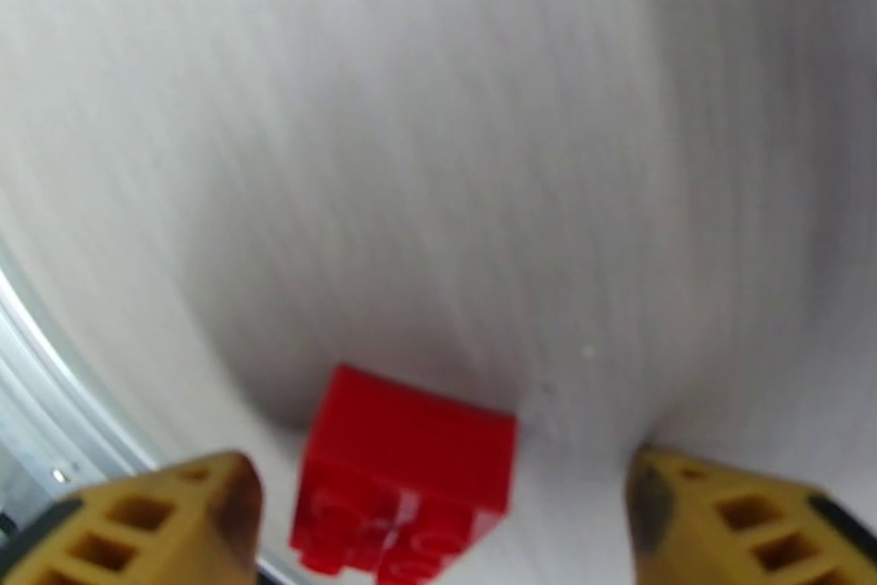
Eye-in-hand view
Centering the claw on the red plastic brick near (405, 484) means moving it 0.008 meters left and 0.018 meters up.
